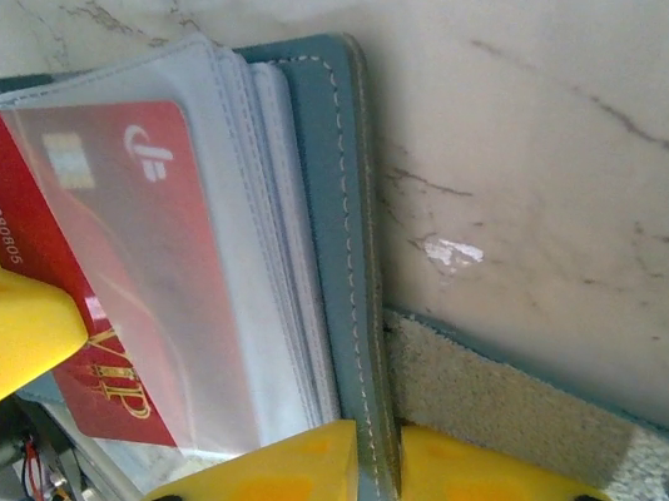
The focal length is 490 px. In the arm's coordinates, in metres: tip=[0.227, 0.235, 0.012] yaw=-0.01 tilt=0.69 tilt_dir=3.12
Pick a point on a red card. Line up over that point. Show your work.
Red card: pixel (127, 278)
Where the gripper would land: (380, 447)
Offset right in the picture ≈ -0.058 m
Offset up in the picture ≈ 0.022 m
Picture right, in the arm's axes = (cos(yaw), sin(yaw)) = (cos(-0.01), sin(-0.01)) = (1.000, -0.010)
Picture up, in the arm's axes = (-sin(yaw), cos(yaw)) = (0.010, 1.000)
Move = offset right * picture right + offset up * picture up = -0.058 * (1.000, -0.010) + 0.022 * (0.010, 1.000) = (-0.058, 0.023) m
Goal = tip + move = (0.227, 0.235) + (-0.058, 0.023) = (0.169, 0.258) m
Distance to move = sqrt((-0.058)^2 + 0.023^2) = 0.062 m
Lined up to begin with (within 0.02 m)? 0.062 >= 0.02, so no
